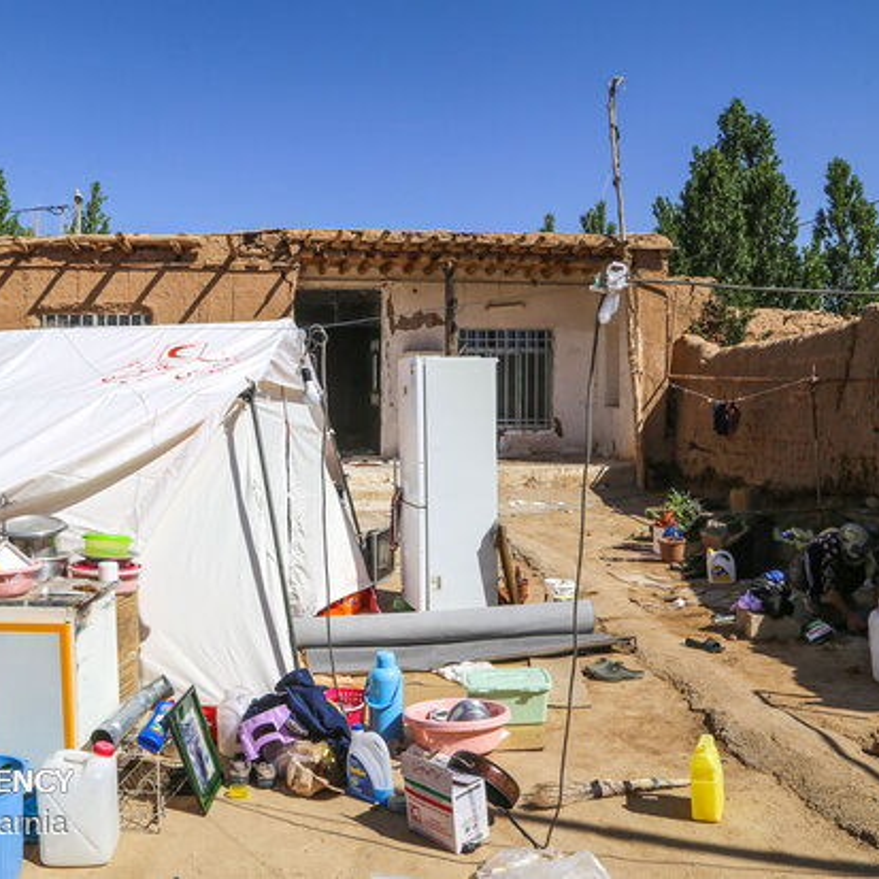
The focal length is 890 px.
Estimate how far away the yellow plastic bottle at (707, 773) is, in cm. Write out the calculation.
Endpoints: (707, 732), (707, 823)
Physical size: about 38.0 cm
Size in the image = 823 - 732 = 91 px
Distance from the camera = focal length * physical size / size in the image = 890 * 38.0 / 91 = 371.6 cm
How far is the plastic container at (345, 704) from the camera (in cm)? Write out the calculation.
Endpoints: (351, 687), (352, 728)
Physical size: about 22.7 cm
Size in the image = sqrt((352 - 351)^2 + (728 - 687)^2) = 41 px
Distance from the camera = focal length * physical size / size in the image = 890 * 22.7 / 41 = 492.8 cm
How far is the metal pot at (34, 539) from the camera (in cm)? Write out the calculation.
Endpoints: (2, 529), (66, 529)
Physical size: about 34.1 cm
Size in the image = 66 - 2 = 64 px
Distance from the camera = focal length * physical size / size in the image = 890 * 34.1 / 64 = 474.2 cm
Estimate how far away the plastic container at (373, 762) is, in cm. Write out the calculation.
Endpoints: (368, 731), (371, 804)
Physical size: about 33.3 cm
Size in the image = sqrt((371 - 368)^2 + (804 - 731)^2) = 73 px
Distance from the camera = focal length * physical size / size in the image = 890 * 33.3 / 73 = 406.0 cm
